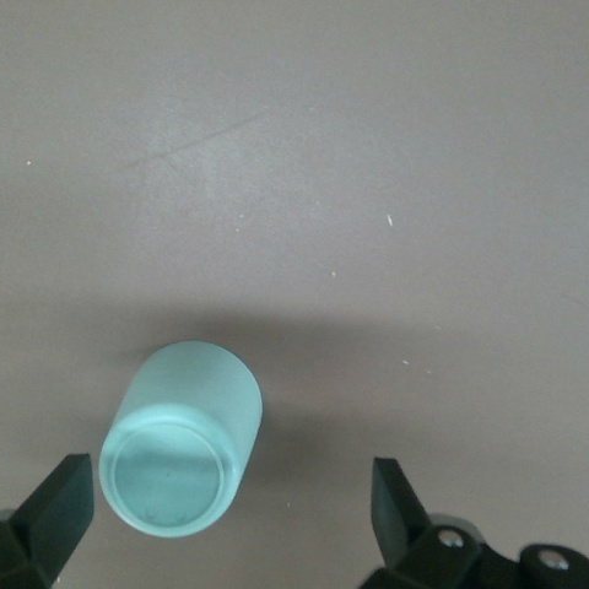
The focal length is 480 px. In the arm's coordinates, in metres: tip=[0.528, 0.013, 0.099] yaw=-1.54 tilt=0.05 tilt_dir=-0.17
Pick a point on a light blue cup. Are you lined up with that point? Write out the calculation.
Light blue cup: pixel (179, 442)
Where the gripper would land: (240, 433)
Error right in the image ≈ -0.023 m
Error up in the image ≈ 0.002 m
Image right, in the arm's axes = (cos(yaw), sin(yaw)) = (cos(-1.54), sin(-1.54)) = (0.031, -1.000)
Image up, in the arm's axes = (-sin(yaw), cos(yaw)) = (1.000, 0.031)
Move = error right × image right + error up × image up = -0.023 × (0.031, -1.000) + 0.002 × (1.000, 0.031) = (0.001, 0.023) m
Target = tip + move = (0.528, 0.013) + (0.001, 0.023) = (0.529, 0.036) m
Distance to move = √(0.001² + 0.023²) = 0.023 m
Lined up (within 0.02 m)? 0.023 ≥ 0.02, so no
